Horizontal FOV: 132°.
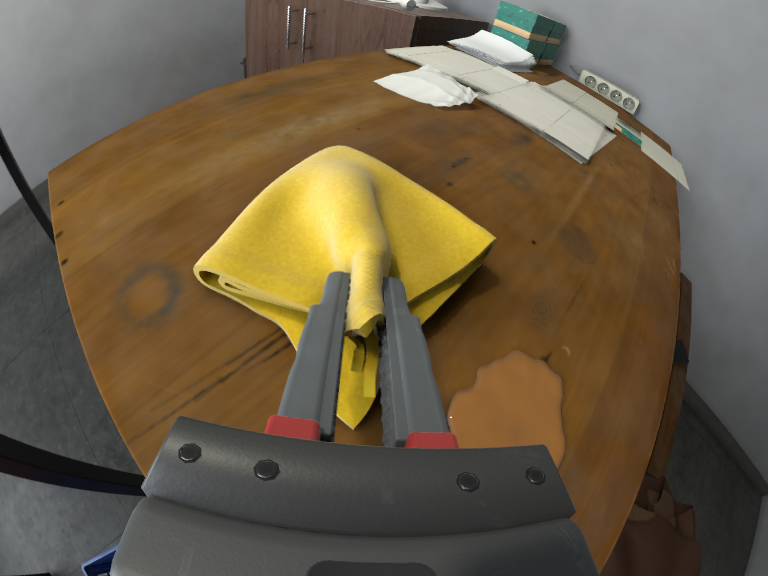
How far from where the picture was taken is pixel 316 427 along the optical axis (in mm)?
71

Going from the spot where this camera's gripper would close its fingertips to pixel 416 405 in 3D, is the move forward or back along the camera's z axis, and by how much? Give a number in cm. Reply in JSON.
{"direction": "back", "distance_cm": 8.3}

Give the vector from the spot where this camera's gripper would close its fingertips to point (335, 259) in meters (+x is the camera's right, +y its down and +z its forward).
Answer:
(-0.016, -0.016, 0.009)

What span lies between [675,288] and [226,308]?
1.384 feet

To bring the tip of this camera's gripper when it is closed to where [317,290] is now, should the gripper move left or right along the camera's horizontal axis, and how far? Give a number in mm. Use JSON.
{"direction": "left", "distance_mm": 25}

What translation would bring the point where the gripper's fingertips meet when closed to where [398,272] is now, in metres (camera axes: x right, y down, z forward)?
(0.018, -0.010, 0.021)

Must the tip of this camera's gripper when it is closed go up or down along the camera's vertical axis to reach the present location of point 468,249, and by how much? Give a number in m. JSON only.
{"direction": "up", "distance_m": 0.024}

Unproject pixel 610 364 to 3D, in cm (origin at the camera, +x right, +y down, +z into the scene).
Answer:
(16.5, 5.6, 19.9)

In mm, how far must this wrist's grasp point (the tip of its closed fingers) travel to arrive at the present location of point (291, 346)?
51

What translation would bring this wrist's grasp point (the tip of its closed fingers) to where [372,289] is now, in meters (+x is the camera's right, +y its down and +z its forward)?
(0.005, 0.000, -0.034)

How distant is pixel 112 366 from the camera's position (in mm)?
144

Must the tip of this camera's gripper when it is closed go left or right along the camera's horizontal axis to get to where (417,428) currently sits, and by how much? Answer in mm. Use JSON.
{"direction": "right", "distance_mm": 18}

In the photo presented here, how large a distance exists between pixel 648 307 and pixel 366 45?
0.944 m

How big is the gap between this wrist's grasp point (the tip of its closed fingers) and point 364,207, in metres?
0.047

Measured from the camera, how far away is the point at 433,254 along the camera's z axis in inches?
7.86

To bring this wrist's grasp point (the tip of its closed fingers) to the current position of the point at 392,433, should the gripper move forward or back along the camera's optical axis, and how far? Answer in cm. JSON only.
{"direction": "back", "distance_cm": 8.8}

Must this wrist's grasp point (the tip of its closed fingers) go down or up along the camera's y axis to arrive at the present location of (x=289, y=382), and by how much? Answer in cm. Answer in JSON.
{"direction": "down", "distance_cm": 2.5}

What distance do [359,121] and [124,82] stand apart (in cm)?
189.7

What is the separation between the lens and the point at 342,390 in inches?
6.31

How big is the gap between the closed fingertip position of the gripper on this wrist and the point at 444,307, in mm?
61
